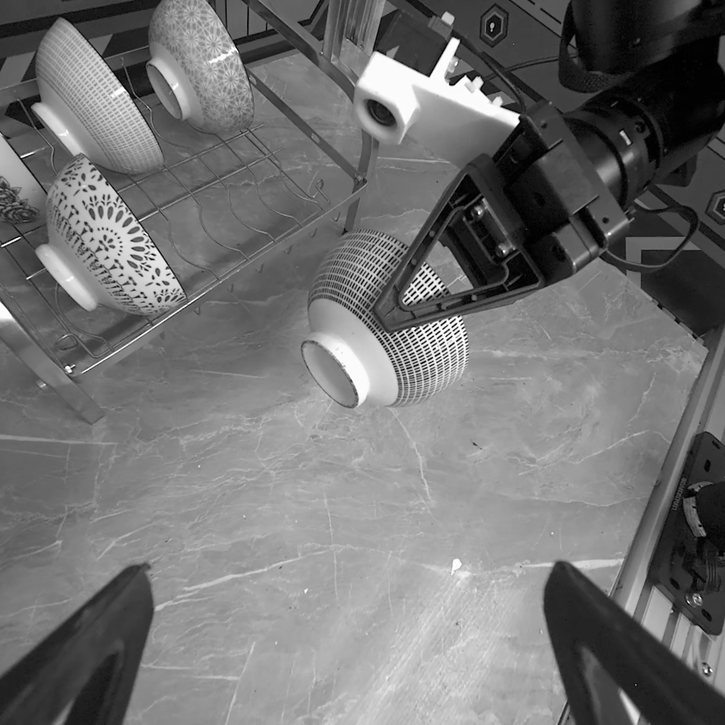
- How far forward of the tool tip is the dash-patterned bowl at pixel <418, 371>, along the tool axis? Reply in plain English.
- Something like 13.6 cm.
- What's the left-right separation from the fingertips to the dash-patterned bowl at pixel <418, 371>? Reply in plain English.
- Should be 3.7 cm to the right.
